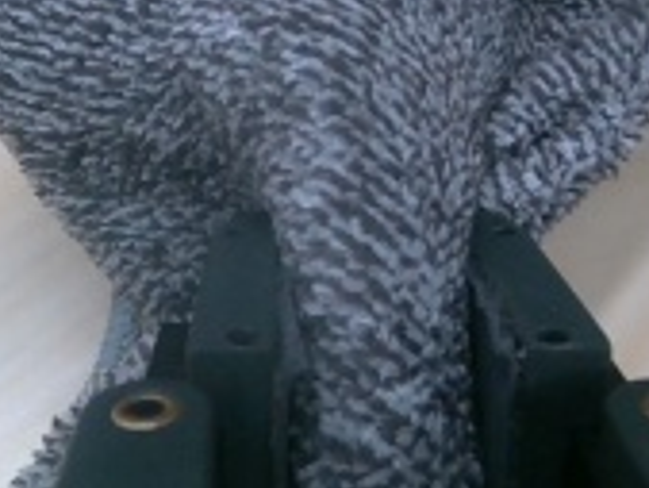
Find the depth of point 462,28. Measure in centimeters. 10 cm
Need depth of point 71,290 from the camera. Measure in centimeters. 15 cm
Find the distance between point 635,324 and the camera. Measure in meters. 0.16 m
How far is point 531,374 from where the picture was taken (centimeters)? 7 cm
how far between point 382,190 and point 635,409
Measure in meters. 0.03 m
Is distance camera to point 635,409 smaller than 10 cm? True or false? true
